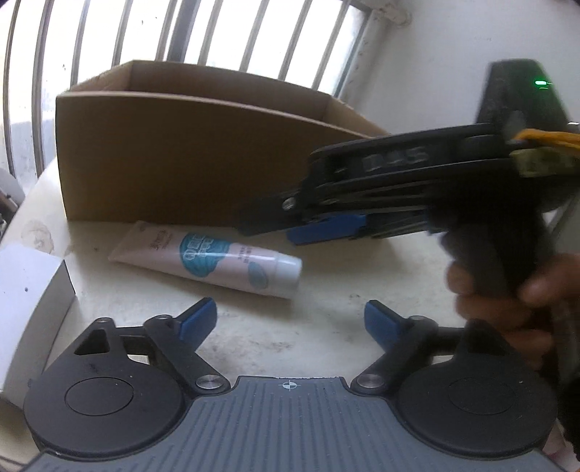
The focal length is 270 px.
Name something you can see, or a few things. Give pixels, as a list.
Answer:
- brown cardboard box (174, 159)
- white box (28, 301)

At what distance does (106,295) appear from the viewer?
0.138 m

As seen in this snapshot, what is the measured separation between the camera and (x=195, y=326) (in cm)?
10.6

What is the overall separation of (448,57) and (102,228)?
2.869 ft

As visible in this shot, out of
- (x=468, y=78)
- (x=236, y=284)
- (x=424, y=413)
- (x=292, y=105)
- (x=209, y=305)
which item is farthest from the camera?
(x=468, y=78)

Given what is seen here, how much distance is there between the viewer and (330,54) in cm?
59.9

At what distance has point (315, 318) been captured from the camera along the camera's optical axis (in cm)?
18.2

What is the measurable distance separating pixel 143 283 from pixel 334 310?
136mm

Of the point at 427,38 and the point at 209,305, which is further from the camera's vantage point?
the point at 427,38

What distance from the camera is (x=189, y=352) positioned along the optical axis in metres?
0.074

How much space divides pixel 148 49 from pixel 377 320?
2.405ft

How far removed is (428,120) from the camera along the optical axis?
673mm

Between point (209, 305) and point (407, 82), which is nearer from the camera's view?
point (209, 305)

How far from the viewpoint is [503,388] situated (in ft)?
0.150

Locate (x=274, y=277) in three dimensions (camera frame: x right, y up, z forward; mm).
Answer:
(-13, -23, 166)

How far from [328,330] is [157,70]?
1.234 feet

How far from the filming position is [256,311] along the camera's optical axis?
17.2cm

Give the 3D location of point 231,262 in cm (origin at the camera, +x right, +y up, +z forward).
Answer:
(-3.9, -1.4, 16.4)
